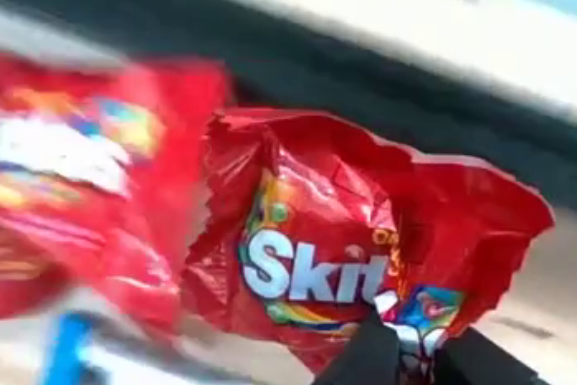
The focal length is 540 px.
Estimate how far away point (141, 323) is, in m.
0.13
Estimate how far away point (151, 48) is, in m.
0.14
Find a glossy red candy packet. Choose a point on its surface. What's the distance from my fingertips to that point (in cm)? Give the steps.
Where the fingertips would meet: pixel (420, 333), depth ≈ 10.9 cm
Glossy red candy packet: pixel (76, 152), depth ≈ 12.3 cm
Ahead = object depth − fingertip depth = 12.3 − 10.9 = 1.4 cm
Right of the fingertips ≈ -7.8 cm
Down from the fingertips ≈ -3.9 cm
Total distance = √(ahead² + right² + down²) = √(1.4² + (-7.8)² + (-3.9)²) = 8.8 cm
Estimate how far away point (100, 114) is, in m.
0.12
